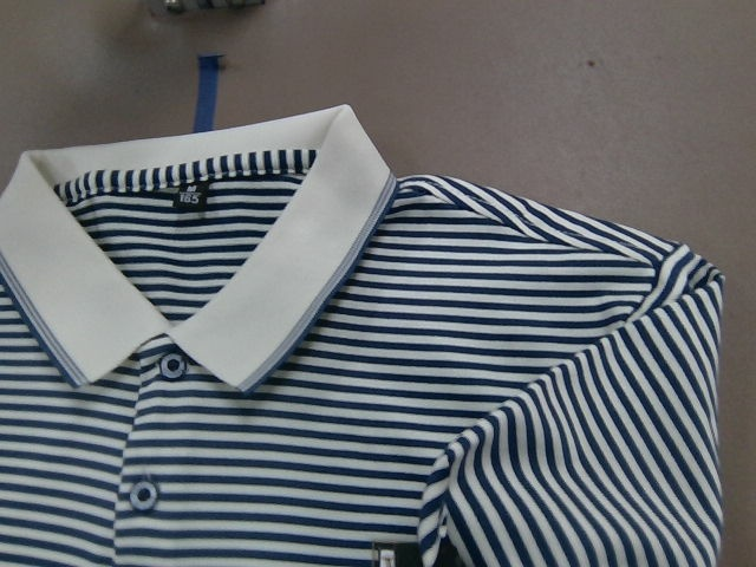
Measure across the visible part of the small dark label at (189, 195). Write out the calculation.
Physical size ~ 1.4 cm
Opposite edges: (175, 195), (206, 195)
Size in the image = 206 - 175 = 31 px
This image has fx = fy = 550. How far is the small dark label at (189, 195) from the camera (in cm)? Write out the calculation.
Distance from the camera = focal length * physical size / size in the image = 550 * 1.4 / 31 = 24.8 cm
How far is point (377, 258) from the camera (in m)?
0.231
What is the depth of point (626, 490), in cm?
18.1
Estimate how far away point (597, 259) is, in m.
0.214
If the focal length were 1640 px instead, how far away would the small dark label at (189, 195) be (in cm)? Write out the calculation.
Distance from the camera = focal length * physical size / size in the image = 1640 * 1.4 / 31 = 74.1 cm
